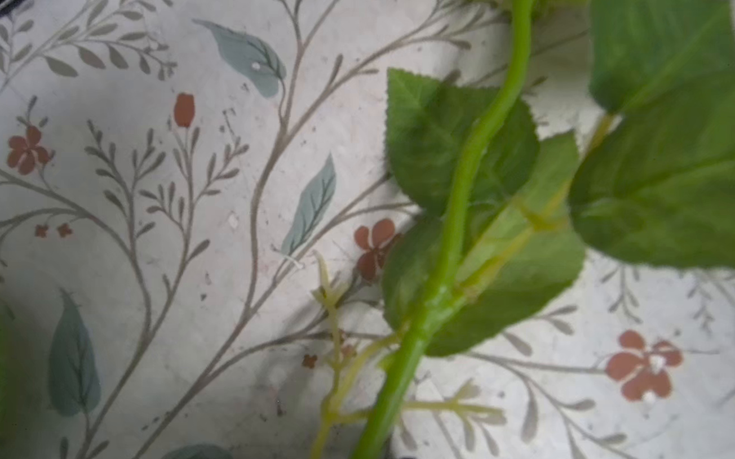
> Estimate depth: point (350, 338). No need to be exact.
10 cm
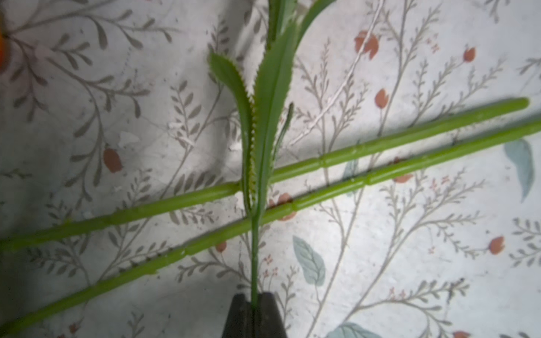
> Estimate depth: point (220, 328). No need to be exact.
11 cm
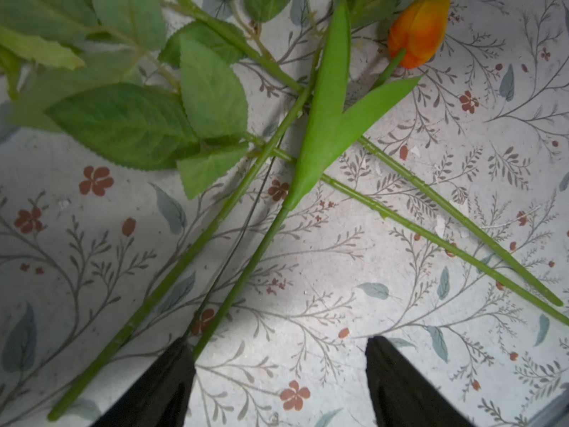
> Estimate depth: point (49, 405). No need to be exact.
12 cm
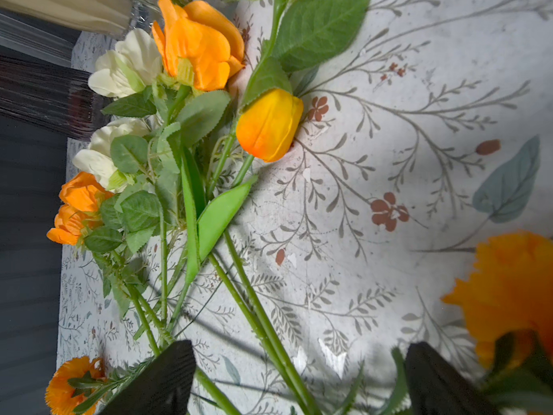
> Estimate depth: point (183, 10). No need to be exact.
20 cm
